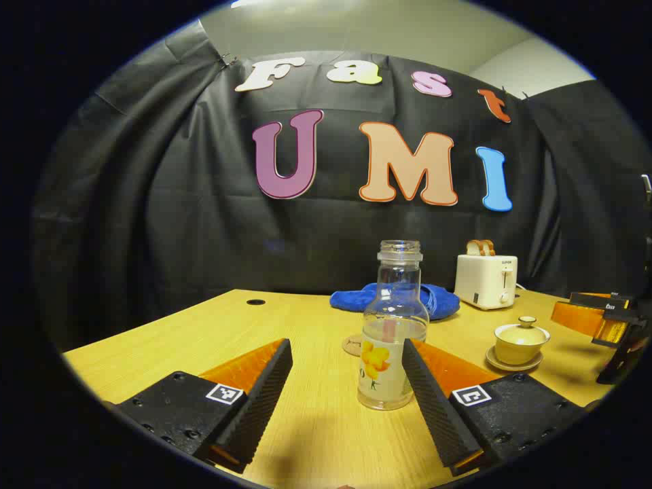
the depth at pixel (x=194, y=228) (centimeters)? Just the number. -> 64.5
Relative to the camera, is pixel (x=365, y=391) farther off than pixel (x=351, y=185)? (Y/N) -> N
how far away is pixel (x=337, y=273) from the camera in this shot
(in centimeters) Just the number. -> 63.7
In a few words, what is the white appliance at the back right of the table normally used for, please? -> Toasting slices of bread.
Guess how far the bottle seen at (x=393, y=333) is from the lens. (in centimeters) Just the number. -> 14.5
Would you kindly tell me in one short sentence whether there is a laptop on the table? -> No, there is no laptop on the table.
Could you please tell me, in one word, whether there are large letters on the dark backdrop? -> Yes
